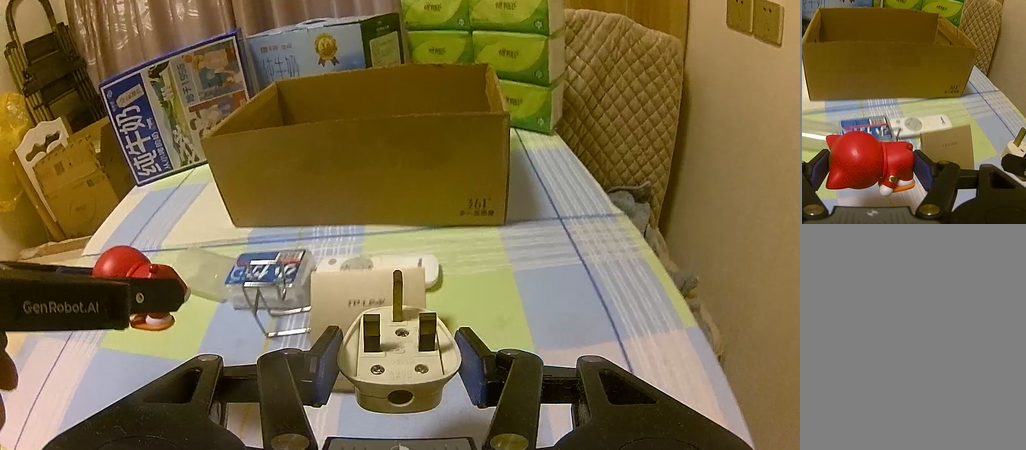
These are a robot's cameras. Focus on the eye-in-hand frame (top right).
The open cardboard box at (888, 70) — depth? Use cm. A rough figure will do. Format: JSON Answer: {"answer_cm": 34}
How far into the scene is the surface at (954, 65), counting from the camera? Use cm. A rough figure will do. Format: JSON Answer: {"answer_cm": 38}
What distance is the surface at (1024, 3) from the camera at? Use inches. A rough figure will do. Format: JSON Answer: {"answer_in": 30}
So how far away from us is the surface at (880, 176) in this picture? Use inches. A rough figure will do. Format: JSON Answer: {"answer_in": 5}
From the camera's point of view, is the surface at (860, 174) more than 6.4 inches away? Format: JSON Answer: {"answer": false}
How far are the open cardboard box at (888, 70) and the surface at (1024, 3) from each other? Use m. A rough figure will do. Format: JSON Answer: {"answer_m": 0.87}
